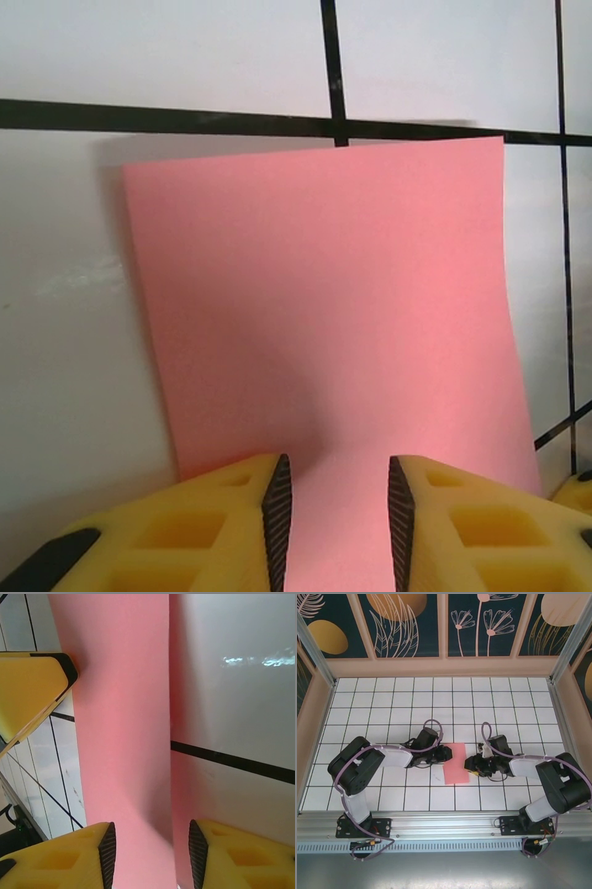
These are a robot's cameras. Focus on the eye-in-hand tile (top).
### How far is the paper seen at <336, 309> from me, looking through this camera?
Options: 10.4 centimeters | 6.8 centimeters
10.4 centimeters

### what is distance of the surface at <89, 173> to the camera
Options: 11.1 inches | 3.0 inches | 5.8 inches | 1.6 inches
3.0 inches

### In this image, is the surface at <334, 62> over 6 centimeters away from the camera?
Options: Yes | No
Yes

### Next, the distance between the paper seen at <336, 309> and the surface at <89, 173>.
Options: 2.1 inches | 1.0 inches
2.1 inches

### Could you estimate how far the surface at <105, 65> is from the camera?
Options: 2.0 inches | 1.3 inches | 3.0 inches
3.0 inches

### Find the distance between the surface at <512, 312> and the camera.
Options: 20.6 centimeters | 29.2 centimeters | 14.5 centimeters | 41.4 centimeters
14.5 centimeters

